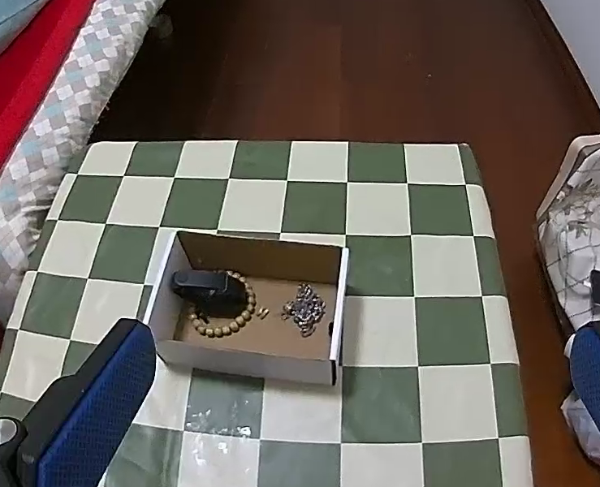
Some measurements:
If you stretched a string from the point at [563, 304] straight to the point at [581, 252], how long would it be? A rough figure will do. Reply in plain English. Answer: Best guess: 101mm.
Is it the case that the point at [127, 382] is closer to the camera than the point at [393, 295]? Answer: Yes.
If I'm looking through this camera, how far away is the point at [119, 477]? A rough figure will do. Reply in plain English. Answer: 426mm, roughly.
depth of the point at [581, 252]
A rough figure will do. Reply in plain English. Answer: I'd estimate 787mm.
